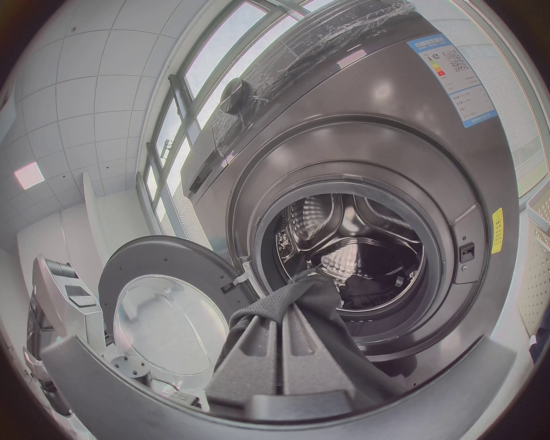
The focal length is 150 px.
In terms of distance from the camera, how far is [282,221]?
30.6 cm

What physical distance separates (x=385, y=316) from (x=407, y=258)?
252 millimetres

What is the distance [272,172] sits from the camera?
21.9cm

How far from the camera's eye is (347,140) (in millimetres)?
148

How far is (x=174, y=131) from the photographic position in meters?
1.615

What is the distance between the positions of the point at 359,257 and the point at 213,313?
47.1 cm

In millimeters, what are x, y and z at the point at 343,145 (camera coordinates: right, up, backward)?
(79, 86, -153)

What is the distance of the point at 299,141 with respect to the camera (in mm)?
178

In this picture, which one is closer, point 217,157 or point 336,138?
point 336,138

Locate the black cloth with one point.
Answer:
[312,295]

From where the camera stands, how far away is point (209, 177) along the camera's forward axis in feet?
0.957

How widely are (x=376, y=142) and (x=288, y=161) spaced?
11.5 cm

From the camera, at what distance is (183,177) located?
1.150ft

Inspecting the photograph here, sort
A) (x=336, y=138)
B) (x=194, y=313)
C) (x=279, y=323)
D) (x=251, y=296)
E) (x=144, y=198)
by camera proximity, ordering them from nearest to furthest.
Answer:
1. (x=279, y=323)
2. (x=336, y=138)
3. (x=194, y=313)
4. (x=251, y=296)
5. (x=144, y=198)

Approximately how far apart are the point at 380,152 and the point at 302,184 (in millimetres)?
103

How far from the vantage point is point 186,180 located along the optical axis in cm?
34.2

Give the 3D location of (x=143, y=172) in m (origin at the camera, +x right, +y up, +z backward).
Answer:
(-3.142, 1.129, -2.717)

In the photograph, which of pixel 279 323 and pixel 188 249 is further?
pixel 188 249
